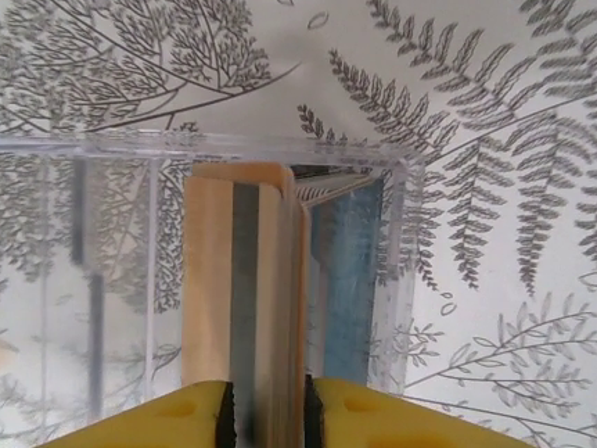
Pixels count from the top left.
Input: camera to the credit cards at [349, 282] distance pls
I need it in centimetres.
Output: 16.5 cm
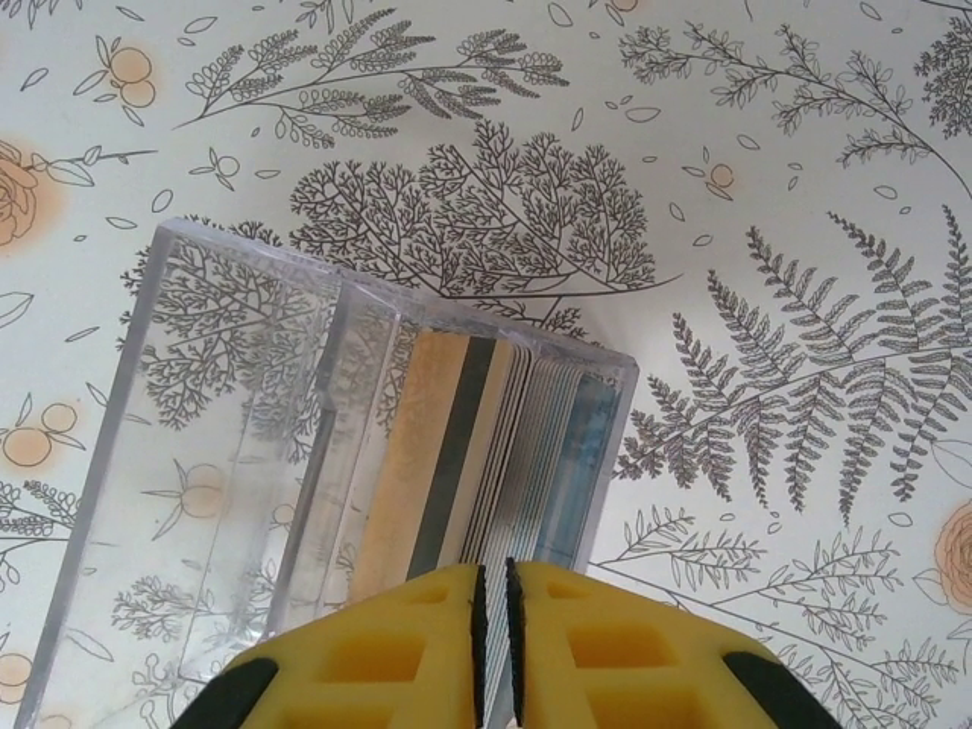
Input: camera to the credit cards at [517, 447] distance pls
I need it in centimetres.
Output: 17.6 cm
